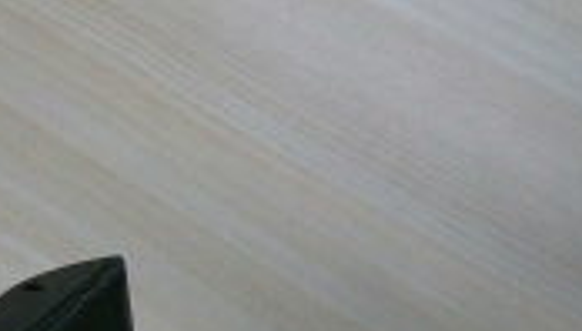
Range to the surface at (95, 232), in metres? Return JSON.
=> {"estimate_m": 0.210}
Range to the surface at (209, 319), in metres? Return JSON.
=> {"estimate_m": 0.193}
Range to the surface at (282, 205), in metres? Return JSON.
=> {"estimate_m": 0.199}
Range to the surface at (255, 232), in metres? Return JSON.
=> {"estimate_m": 0.198}
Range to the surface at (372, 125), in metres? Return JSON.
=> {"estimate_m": 0.201}
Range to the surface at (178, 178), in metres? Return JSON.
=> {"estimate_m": 0.209}
